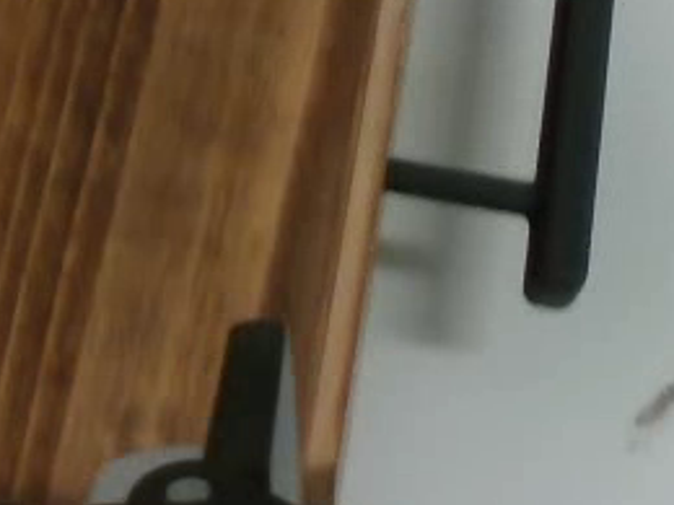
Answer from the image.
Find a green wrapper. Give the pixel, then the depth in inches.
I can't see the green wrapper here.
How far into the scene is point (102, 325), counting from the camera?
Looks like 12.4 in.
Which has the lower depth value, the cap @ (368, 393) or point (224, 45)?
I can't see the cap here.
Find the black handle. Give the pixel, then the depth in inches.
(576, 27), 16.9 in
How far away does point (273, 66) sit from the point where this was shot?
About 13.2 in from the camera.
